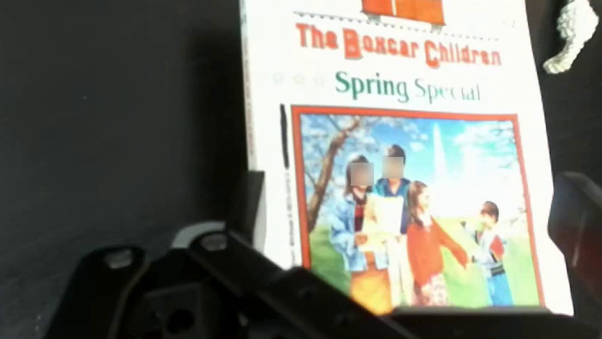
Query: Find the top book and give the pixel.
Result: (408, 128)
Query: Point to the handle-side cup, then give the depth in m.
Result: Not found.
